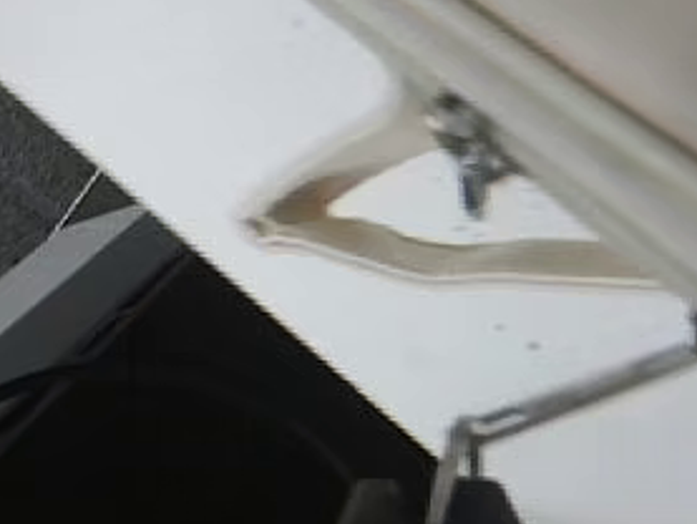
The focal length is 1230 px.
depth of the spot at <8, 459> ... 22.1 in
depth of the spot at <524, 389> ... 10.7 in
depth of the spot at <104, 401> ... 23.1 in
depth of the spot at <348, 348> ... 11.2 in
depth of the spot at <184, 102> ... 11.3 in
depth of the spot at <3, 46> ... 11.7 in
